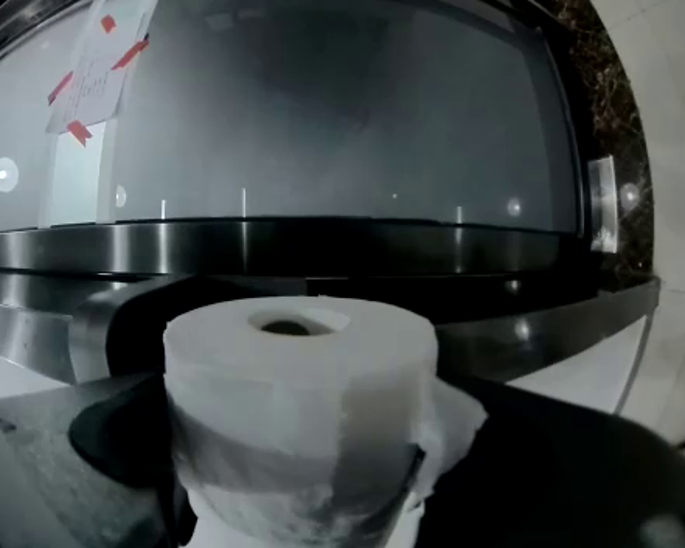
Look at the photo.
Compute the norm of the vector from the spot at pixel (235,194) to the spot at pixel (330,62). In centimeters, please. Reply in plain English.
A string stretched from the spot at pixel (235,194) to the spot at pixel (330,62) would measure 29.8 cm.

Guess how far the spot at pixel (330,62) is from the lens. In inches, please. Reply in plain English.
From the lens, the spot at pixel (330,62) is about 12.9 in away.

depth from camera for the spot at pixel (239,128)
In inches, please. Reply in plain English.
The spot at pixel (239,128) appears at a camera distance of 12.5 in.

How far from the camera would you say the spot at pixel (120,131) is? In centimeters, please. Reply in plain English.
In camera coordinates, the spot at pixel (120,131) has a depth of 26.7 cm.

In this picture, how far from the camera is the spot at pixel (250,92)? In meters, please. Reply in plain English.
Measured from the camera, the spot at pixel (250,92) is 0.311 m away.

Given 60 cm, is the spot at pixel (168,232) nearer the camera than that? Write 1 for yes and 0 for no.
1

